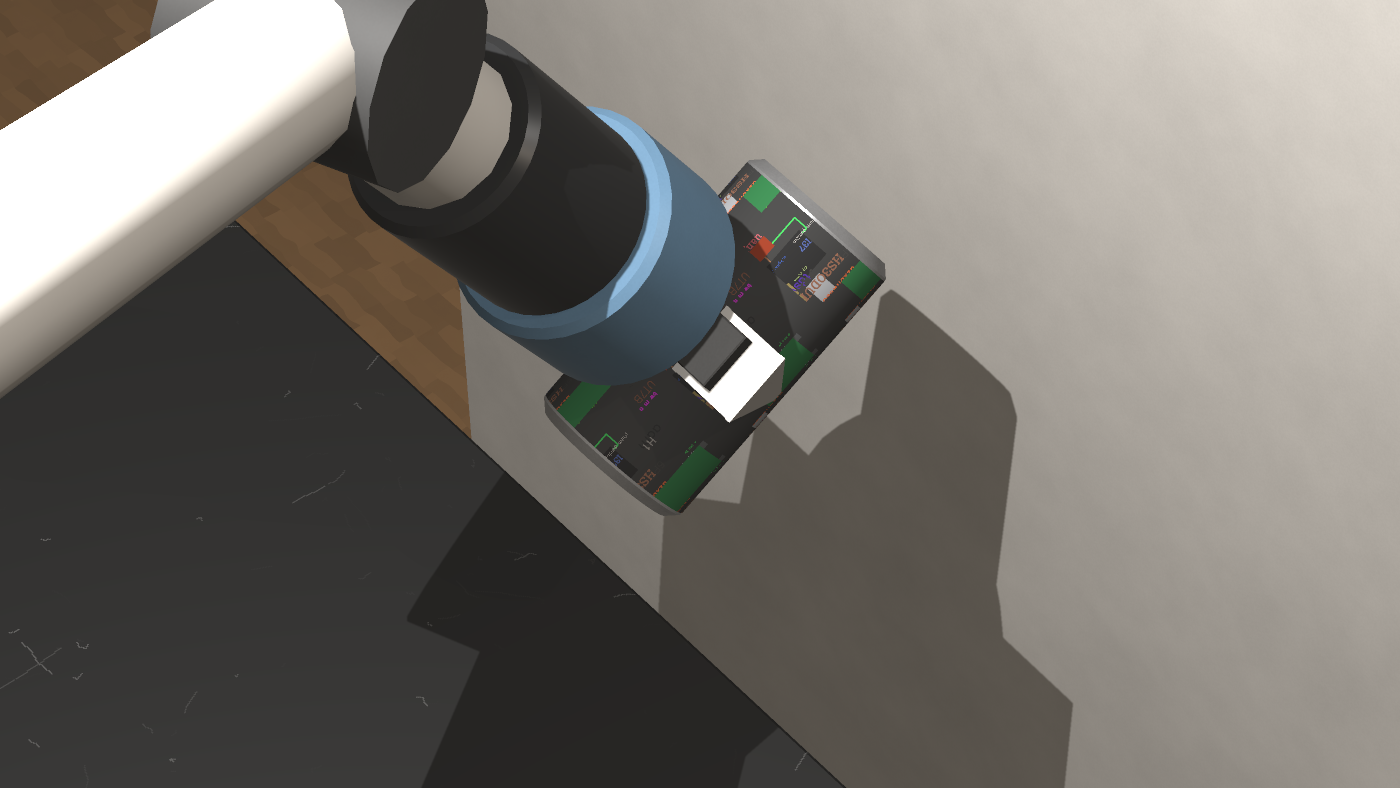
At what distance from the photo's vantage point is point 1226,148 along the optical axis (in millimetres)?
1149

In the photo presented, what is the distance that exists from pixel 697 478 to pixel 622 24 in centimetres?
29.9

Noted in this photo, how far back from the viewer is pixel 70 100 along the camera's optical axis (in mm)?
844

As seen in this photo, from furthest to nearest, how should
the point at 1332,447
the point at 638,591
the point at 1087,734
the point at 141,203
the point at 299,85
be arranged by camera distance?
the point at 638,591 > the point at 1087,734 > the point at 1332,447 > the point at 299,85 > the point at 141,203

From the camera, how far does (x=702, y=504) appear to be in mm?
1610

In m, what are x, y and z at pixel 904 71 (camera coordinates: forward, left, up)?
(1.284, -0.078, 0.123)

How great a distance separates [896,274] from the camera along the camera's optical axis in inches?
53.65

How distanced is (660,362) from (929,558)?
34.8cm

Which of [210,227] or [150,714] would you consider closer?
[210,227]

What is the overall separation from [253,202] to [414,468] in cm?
51.3

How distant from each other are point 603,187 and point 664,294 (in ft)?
0.174

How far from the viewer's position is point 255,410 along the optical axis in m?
1.436

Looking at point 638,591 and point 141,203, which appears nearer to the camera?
point 141,203

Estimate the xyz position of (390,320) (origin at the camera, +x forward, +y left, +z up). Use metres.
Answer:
(2.534, 0.233, 0.055)

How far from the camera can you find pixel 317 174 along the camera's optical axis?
104.04 inches

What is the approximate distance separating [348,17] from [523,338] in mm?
188

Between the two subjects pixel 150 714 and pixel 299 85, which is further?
pixel 150 714

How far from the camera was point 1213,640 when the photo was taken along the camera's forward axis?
4.296 ft

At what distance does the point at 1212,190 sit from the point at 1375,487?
11.9 cm

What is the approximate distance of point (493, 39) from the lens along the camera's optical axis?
1055mm

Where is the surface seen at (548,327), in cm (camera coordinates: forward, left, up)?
(110.7, 5.0, 2.2)

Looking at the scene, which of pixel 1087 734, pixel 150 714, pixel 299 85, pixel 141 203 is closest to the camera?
pixel 141 203

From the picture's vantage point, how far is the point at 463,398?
248.0 cm
